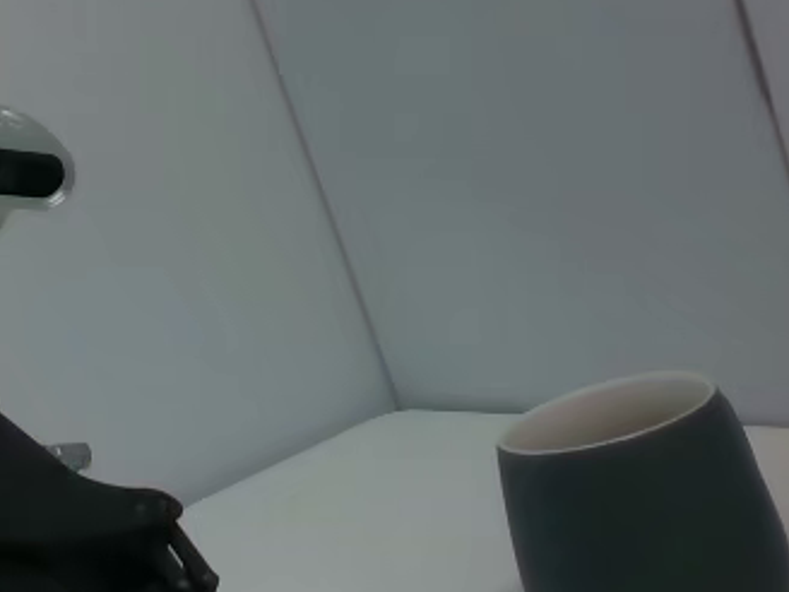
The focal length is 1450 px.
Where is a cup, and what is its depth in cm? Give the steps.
Location: (645, 525)
Opposite edges: (519, 565), (769, 493)
Apparent span = sqrt((769 - 519)^2 + (565 - 493)^2) = 260 px
Actual span: about 8.9 cm
Distance = focal length * actual span / apparent span = 1450 * 8.9 / 260 = 49.6 cm
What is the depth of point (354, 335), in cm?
102.1
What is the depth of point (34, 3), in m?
0.928
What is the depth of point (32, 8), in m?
0.927
